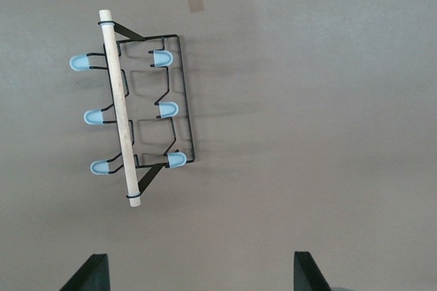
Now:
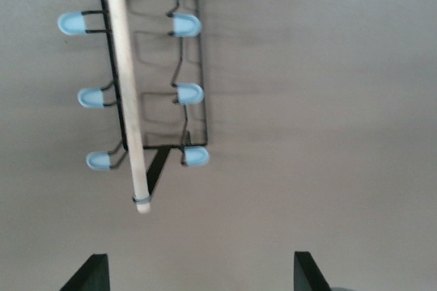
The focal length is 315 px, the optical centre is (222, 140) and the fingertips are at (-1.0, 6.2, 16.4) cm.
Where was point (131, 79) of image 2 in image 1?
[122, 98]
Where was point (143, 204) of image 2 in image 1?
[134, 197]
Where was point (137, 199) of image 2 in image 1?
[130, 195]
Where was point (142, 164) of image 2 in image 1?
[132, 165]
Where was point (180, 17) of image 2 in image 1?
[158, 53]
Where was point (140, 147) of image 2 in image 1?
[131, 152]
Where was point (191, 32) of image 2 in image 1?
[167, 63]
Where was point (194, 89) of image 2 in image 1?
[173, 106]
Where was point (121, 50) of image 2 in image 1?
[115, 78]
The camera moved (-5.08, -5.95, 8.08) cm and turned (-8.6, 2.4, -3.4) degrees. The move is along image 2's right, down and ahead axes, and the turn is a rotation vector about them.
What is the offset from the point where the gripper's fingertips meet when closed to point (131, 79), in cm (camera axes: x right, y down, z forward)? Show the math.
Same point in image 1: (122, 98)
Lens distortion: small
With the camera's turn undone = (122, 98) rotated by (8.6, -2.4, 3.4) degrees = (108, 41)
Shift in y = 41 - 79 = -38 px
Pixels from centre = 41 - 140 = -99 px
Depth = (focal length * move down - pixels from centre * move ahead) / shift = (315 * (-5.95) - (-99) * 8.08) / (-38) = (-1874.25 - (-799.92)) / (-38) = -1074.33 / (-38) = 28.3 cm
Right of the camera = (x - centre x) * depth / focal length = (131 - 222) * 28.3 / 315 = -8.2 cm
Down from the camera = (y - centre y) * depth / focal length = (79 - 140) * 28.3 / 315 = -5.5 cm
Offset = (right, down, depth) - fingertips = (-8.2, -5.5, 28.3) - (-1.0, 6.2, 16.4) = (-7.2, -11.7, 11.9) cm
Is that point where the fingertips would close? no
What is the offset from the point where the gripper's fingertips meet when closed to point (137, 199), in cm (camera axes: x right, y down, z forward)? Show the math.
Same point in image 1: (130, 195)
Lens distortion: small
With the camera's turn undone = (130, 195) rotated by (8.6, -2.4, 3.4) degrees = (115, 142)
Shift in y = 142 - 199 = -57 px
Pixels from centre = 142 - 140 = 2 px
Depth = (focal length * move down - pixels from centre * move ahead) / shift = (315 * (-5.95) - 2 * 8.08) / (-57) = (-1874.25 - 16.16) / (-57) = -1890.41 / (-57) = 33.2 cm
Right of the camera = (x - centre x) * depth / focal length = (137 - 222) * 33.2 / 315 = -9.0 cm
Down from the camera = (y - centre y) * depth / focal length = (199 - 140) * 33.2 / 315 = 6.2 cm
Offset = (right, down, depth) - fingertips = (-9.0, 6.2, 33.2) - (-1.0, 6.2, 16.4) = (-8.0, 0.0, 16.8) cm
Is that point where the fingertips would close? no
